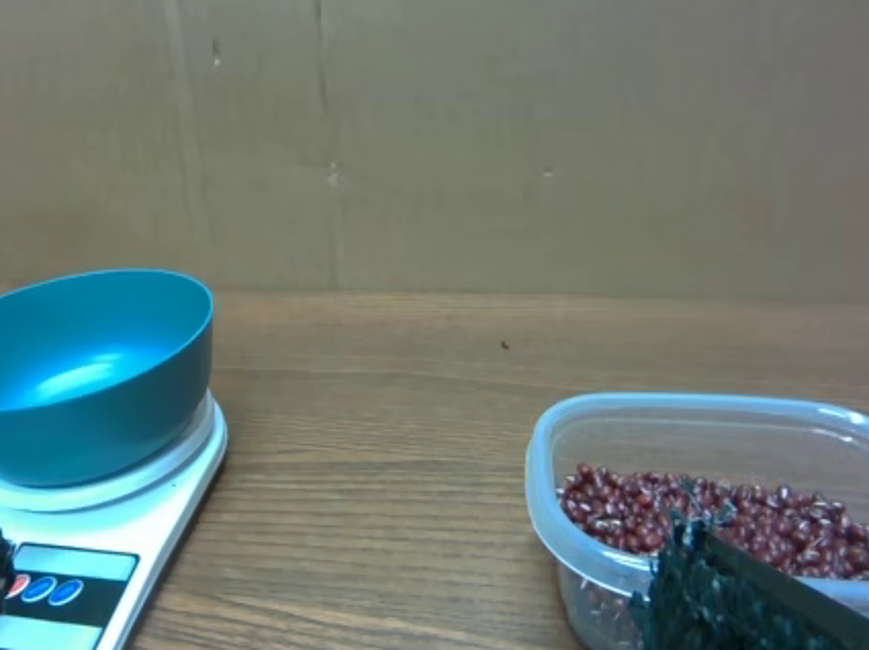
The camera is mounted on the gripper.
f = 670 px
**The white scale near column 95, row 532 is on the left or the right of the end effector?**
Left.

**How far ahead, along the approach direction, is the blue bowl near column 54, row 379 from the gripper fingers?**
About 304 millimetres.

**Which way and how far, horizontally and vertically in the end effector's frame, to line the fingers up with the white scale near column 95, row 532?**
125 millimetres left, 170 millimetres down.

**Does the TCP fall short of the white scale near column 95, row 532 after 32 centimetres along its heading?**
No.

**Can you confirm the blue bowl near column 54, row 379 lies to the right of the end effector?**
No.

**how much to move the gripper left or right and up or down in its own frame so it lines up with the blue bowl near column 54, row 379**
188 millimetres left, 148 millimetres down.

